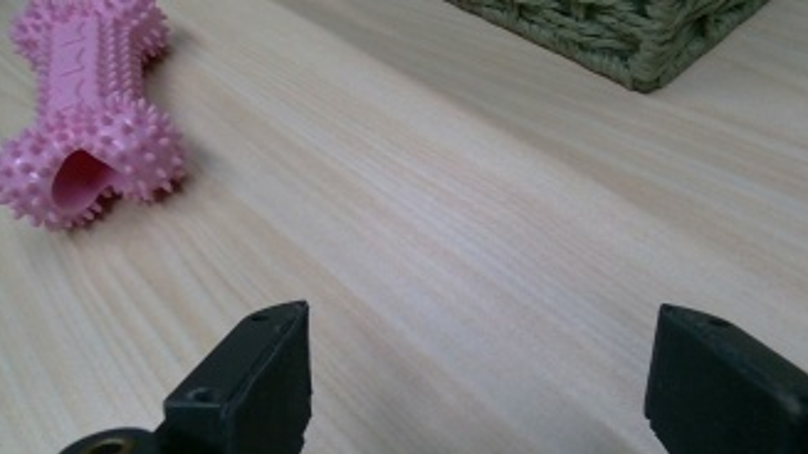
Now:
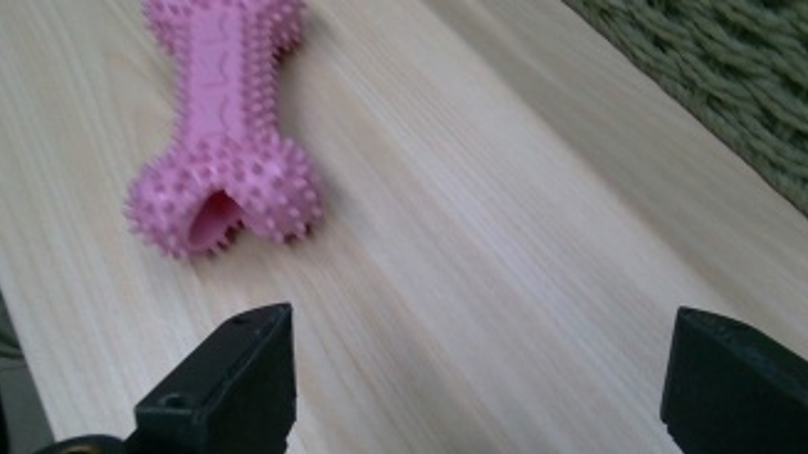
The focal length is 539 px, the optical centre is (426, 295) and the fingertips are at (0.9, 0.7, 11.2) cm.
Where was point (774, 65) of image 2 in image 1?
out of view
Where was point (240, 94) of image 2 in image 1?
[96, 74]
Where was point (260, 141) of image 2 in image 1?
[112, 102]
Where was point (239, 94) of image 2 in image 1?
[95, 74]
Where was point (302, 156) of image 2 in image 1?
[153, 109]
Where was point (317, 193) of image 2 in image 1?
[174, 143]
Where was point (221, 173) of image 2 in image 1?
[76, 134]
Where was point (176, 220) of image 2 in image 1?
[36, 180]
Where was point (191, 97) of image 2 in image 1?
[50, 85]
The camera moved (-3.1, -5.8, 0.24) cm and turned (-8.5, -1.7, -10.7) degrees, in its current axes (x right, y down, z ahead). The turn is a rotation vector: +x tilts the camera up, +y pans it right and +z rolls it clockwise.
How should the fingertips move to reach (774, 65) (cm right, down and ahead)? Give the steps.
Match in image 1: out of view, so can't triangulate
Depth ≈ 14.8 cm
Right of the camera ≈ 9.7 cm
Down from the camera ≈ -6.4 cm
Offset = (right, down, depth) - fingertips = (9.7, -6.4, 14.8) - (0.9, 0.7, 11.2) = (8.8, -7.1, 3.6) cm
Is that point where the fingertips would close? no
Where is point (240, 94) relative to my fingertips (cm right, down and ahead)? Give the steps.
Match in image 1: (96, 74)
Lens distortion: small
Corrected for the turn = (96, 74) rotated by (8.5, 1.7, 10.7) degrees = (148, -83)
Disparity in y = -83 - 94 = -177 px
Pixels from centre = -83 - 295 = -378 px
Depth = (focal length · move down - pixels from centre · move ahead) / disparity = (539 · (-5.8) - (-378) · 0.24) / (-177) = (-3126.2 - (-90.72)) / (-177) = -3035.48 / (-177) = 17.1 cm
Right of the camera = (x - centre x) · depth / focal length = (240 - 426) · 17.1 / 539 = -5.9 cm
Down from the camera = (y - centre y) · depth / focal length = (94 - 295) · 17.1 / 539 = -6.4 cm
Offset = (right, down, depth) - fingertips = (-5.9, -6.4, 17.1) - (0.9, 0.7, 11.2) = (-6.8, -7.1, 5.9) cm
Is that point where the fingertips would close? no
